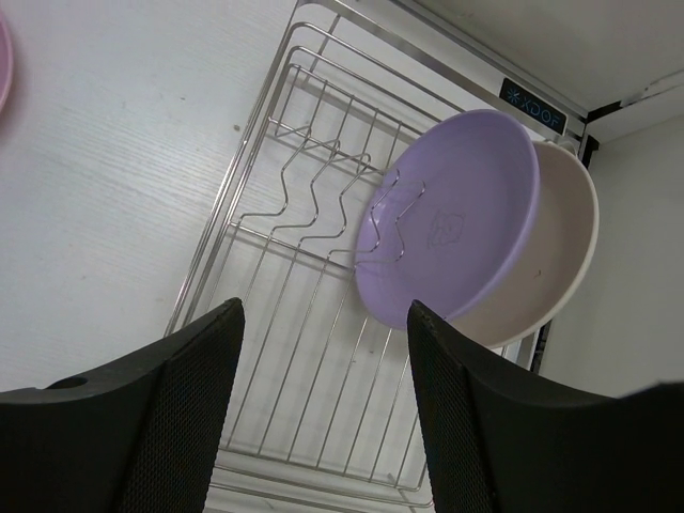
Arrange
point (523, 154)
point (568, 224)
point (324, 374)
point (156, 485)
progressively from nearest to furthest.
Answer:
point (156, 485), point (523, 154), point (568, 224), point (324, 374)

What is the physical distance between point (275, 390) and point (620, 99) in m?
0.57

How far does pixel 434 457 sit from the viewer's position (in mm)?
107

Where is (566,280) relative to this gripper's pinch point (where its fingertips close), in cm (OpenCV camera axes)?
(16.7, -0.4, 14.8)

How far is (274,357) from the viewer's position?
41.5 centimetres

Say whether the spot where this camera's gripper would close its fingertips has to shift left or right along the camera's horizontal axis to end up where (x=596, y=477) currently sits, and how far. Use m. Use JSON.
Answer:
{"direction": "right", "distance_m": 0.034}

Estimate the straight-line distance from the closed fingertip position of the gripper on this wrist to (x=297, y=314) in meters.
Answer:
0.28

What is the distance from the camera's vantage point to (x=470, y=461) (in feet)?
0.25

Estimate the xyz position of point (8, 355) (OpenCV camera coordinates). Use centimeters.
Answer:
(-27.7, 7.7, 34.3)

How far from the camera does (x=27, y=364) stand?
1.137 feet

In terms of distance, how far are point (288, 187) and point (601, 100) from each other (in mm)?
454

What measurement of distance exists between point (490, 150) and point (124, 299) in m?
0.34

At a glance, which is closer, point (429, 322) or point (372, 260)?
point (429, 322)

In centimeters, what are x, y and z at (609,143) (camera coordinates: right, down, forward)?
(39.1, -17.4, 60.5)

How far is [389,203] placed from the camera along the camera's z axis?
420 mm

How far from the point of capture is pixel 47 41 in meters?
0.36

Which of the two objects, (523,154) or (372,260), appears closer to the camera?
(523,154)

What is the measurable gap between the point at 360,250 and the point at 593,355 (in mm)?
336

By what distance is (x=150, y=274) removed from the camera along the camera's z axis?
38.1cm

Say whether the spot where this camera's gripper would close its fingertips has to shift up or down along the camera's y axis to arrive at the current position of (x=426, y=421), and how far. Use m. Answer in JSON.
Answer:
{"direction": "down", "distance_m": 0.027}

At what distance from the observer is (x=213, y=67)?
40.6 centimetres

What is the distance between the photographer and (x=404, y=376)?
46.3cm

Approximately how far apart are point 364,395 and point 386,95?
0.33 metres

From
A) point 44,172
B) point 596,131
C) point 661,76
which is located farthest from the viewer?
point 596,131

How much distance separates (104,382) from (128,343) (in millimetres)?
336

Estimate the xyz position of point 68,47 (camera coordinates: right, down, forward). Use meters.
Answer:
(-0.241, -0.190, 0.364)
